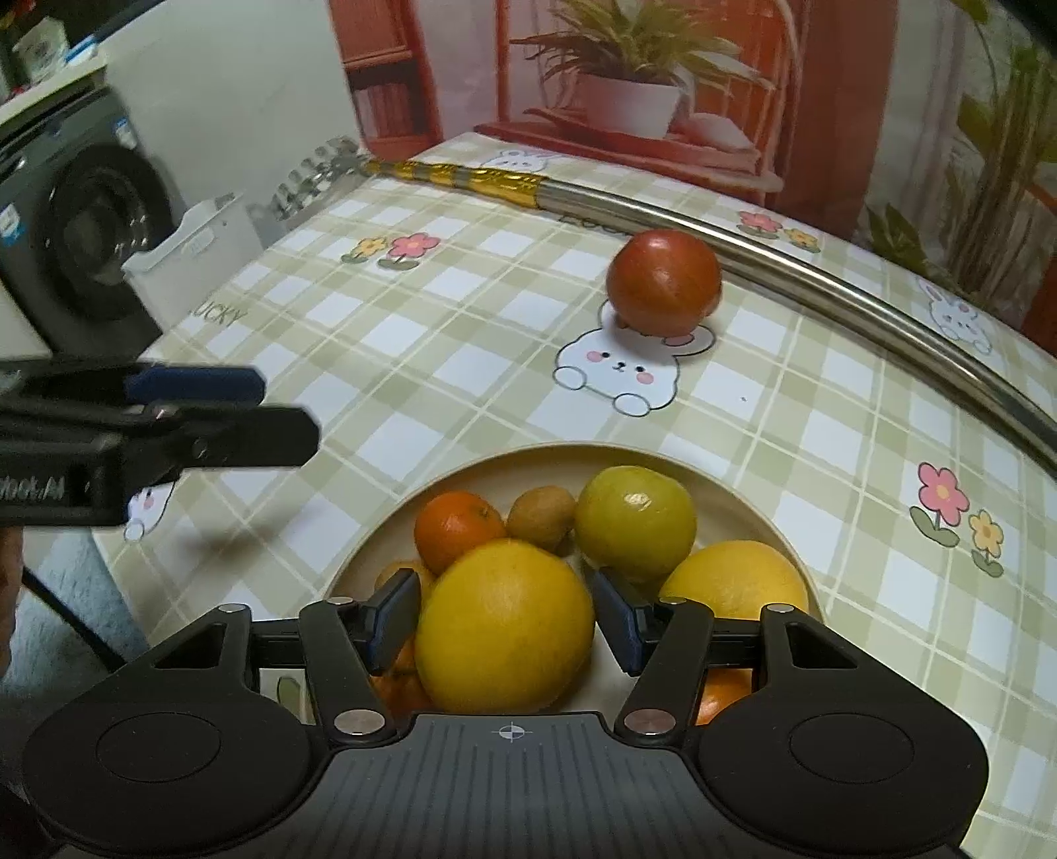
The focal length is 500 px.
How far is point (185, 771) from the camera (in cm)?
4.1
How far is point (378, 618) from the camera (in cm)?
10.2
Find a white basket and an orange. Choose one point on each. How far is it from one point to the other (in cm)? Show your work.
White basket: at (215, 242), depth: about 96.3 cm
Orange: at (456, 523), depth: about 19.4 cm
Difference in the image plane: about 89.3 cm
Depth difference = 96.3 - 19.4 = 76.9 cm
Total distance = sqrt(difference in the image plane^2 + depth difference^2) = sqrt(89.3^2 + 76.9^2) = 117.8 cm
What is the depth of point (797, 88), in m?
0.39
